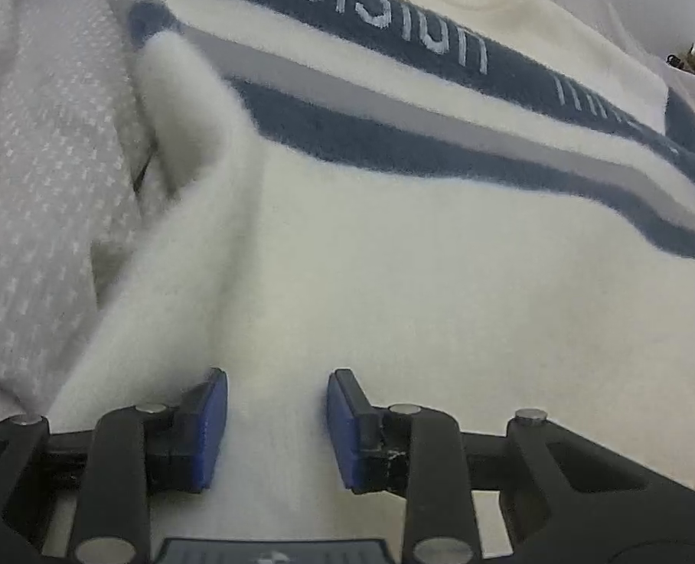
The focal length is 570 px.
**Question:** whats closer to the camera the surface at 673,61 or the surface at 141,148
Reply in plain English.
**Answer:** The nearer one is the surface at 141,148.

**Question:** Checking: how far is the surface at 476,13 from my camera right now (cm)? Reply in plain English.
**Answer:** It's 47.8 centimeters away.

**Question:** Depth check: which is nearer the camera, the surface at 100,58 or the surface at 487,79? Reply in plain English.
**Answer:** Going with the surface at 100,58.

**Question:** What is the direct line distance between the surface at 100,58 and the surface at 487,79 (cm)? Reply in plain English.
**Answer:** Roughly 24.8 centimeters in a straight line.

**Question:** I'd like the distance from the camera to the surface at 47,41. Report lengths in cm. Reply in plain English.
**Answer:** Roughly 21.5 centimeters.

